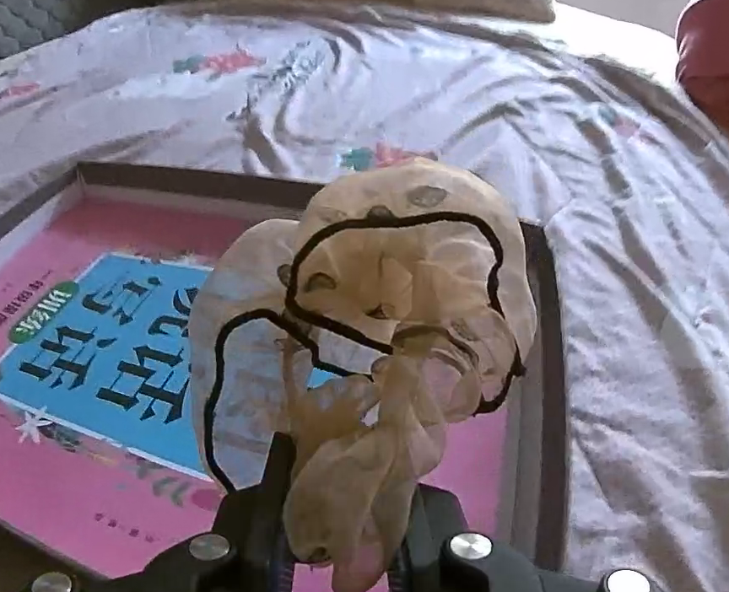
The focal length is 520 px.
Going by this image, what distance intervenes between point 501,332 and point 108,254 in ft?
0.80

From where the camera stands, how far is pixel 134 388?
0.19 metres

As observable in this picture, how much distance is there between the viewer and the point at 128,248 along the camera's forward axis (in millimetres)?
275

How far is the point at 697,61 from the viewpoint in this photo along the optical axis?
1.929ft

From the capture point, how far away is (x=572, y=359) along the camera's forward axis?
22.6 centimetres

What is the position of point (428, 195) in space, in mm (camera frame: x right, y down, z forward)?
(13, -21, 108)

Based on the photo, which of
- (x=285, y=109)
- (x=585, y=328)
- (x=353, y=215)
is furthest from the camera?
(x=285, y=109)

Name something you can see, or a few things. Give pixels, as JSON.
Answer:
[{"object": "black cord", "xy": [336, 326]}]

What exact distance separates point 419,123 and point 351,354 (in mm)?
364

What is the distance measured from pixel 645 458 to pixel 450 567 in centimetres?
14.9

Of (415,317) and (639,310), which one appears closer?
(415,317)

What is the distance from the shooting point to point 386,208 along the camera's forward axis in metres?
0.11

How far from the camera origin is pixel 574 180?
366 mm

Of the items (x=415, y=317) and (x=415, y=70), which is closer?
(x=415, y=317)

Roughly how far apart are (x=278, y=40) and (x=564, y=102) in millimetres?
367

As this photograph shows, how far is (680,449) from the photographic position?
0.18 metres

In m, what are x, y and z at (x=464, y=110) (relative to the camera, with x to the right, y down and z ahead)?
(0.093, -0.171, 0.452)

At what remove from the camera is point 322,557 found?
0.09 metres
